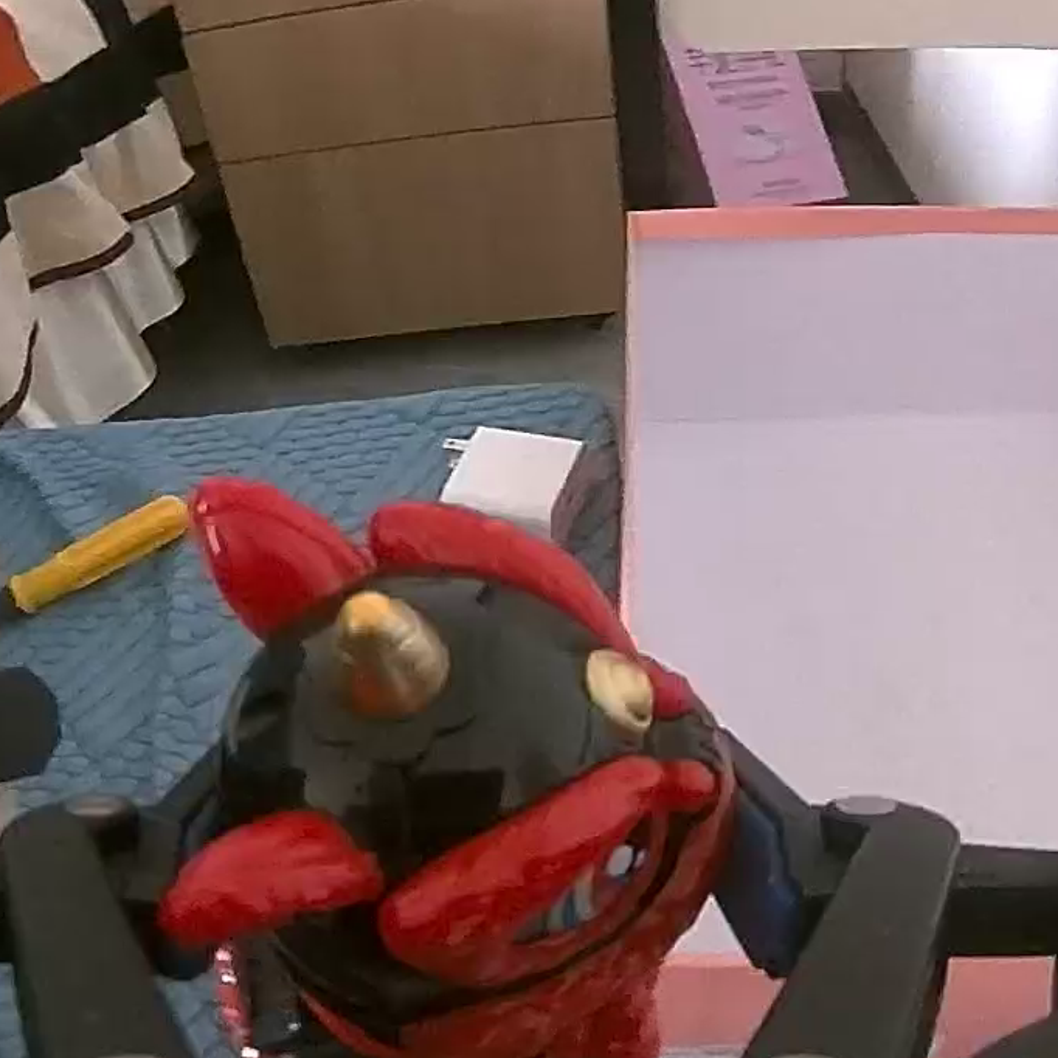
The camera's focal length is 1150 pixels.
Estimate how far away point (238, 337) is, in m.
1.320
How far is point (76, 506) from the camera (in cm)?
58.1
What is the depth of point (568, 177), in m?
1.127
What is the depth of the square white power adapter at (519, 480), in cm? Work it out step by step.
Real span ≈ 6.0 cm
Edge pixels: (453, 467), (582, 493)
Span in pixels = sqrt((582 - 453)^2 + (493 - 467)^2) = 132 px
Distance = focal length * real span / span in pixels = 1150 * 6.0 / 132 = 52.3 cm
